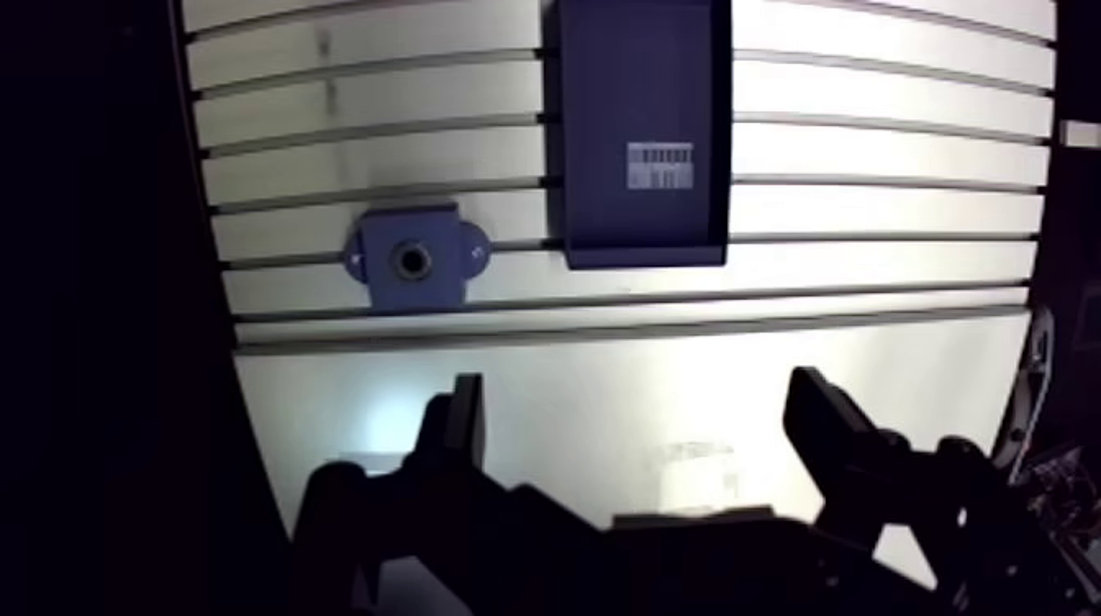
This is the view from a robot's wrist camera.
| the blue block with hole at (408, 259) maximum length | 11.6 cm |
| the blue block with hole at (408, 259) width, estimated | 8.0 cm |
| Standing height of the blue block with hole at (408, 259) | 2.1 cm |
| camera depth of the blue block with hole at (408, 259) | 47.8 cm |
